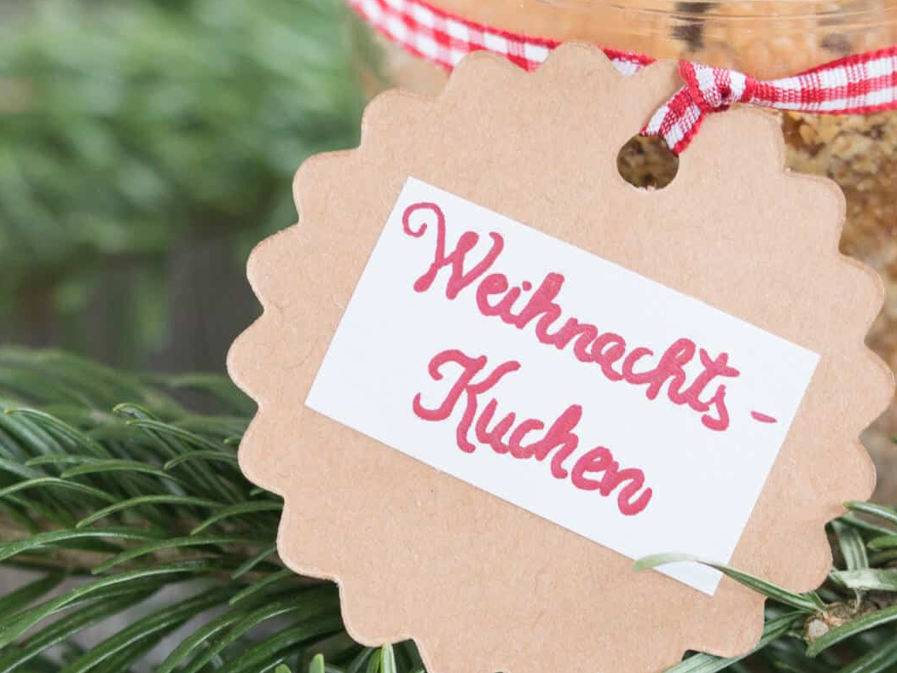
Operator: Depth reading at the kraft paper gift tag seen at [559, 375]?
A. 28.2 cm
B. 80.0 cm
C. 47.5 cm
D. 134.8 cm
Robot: A
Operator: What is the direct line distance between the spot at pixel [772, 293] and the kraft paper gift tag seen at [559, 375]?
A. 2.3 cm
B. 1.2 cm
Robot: A
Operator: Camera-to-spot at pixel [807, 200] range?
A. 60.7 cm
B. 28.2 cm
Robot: B
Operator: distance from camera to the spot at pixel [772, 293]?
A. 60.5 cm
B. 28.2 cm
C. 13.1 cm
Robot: B
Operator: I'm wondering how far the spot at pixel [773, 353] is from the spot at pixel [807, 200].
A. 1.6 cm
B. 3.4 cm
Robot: A
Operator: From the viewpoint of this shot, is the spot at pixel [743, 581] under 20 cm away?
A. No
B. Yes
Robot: A
